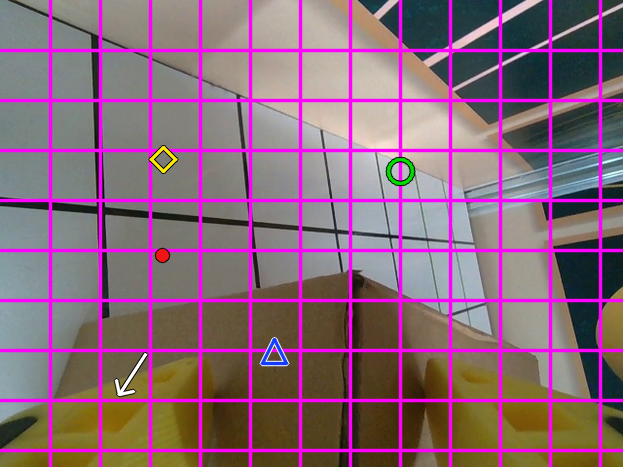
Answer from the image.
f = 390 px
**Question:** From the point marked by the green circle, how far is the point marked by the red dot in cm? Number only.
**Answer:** 34.1

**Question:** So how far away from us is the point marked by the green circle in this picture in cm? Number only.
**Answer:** 47.7

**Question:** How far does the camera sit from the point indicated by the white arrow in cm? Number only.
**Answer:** 7.2

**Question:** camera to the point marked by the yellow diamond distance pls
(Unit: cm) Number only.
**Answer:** 22.4

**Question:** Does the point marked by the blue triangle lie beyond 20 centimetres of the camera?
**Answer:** Nope

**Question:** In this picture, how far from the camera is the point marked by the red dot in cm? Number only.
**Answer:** 21.2

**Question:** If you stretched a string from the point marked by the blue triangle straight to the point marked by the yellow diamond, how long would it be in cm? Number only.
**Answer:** 16.7

